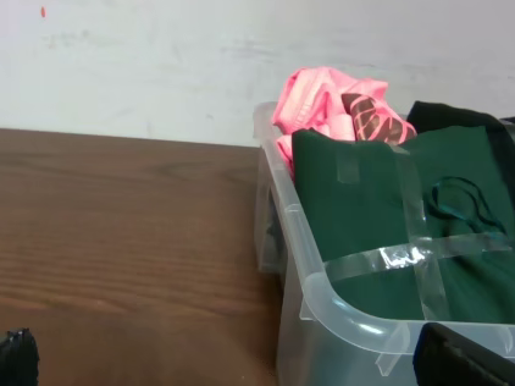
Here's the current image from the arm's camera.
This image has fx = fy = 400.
Along the gripper's own axes, the pink garment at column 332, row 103 is offset from the fingertips by 9.4 centimetres right, 0.6 centimetres up and 25.6 centimetres forward.
The TCP, moving up or down in the tool frame to center on the container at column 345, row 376, needs to go 7.8 centimetres down.
Depth-wise, along the approach, the green cloth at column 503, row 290 lies in front of the fingers by 8.5 centimetres.
The forward offset of the container from the gripper's fingertips along the approach axis is 5.8 centimetres.
To center on the container, the arm must translate right.
The side-to-side move that centers the gripper on the green cloth is 14.2 centimetres right.
